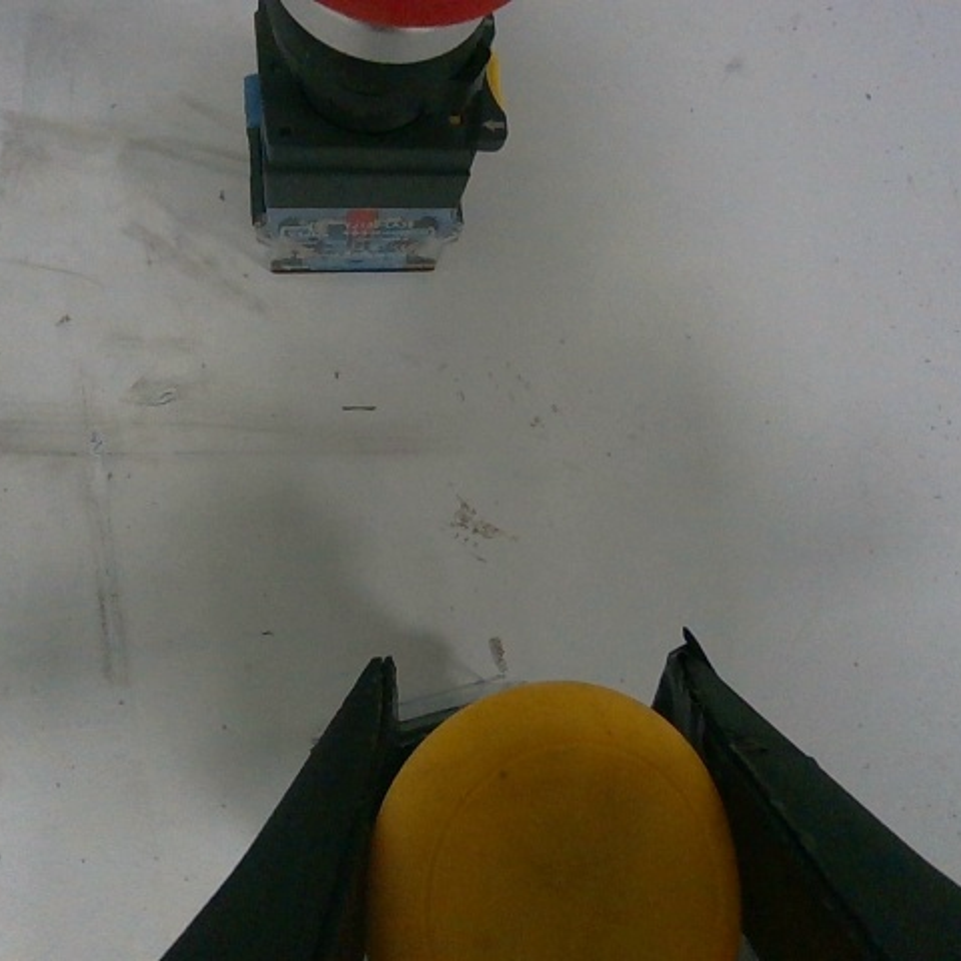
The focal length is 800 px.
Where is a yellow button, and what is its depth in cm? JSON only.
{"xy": [551, 825], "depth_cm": 7.1}
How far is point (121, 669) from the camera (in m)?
0.135
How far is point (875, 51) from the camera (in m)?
0.186
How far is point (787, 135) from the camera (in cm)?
17.8
